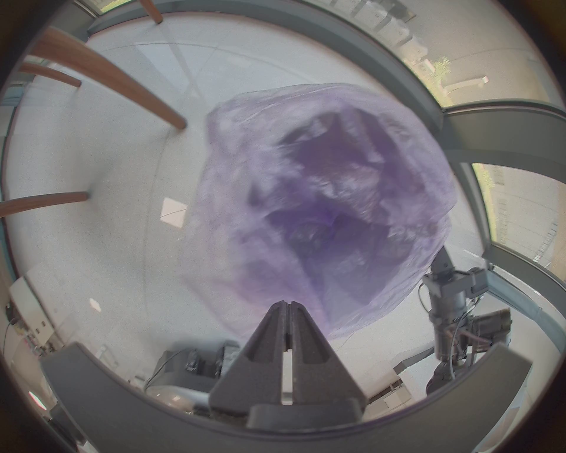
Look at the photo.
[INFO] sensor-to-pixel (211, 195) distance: 0.30 m
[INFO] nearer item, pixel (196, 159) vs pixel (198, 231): pixel (196, 159)
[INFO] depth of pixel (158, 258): 0.32 m
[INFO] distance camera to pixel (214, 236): 0.33 m
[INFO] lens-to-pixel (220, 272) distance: 0.36 m
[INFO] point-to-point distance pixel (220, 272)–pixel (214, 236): 0.10 m
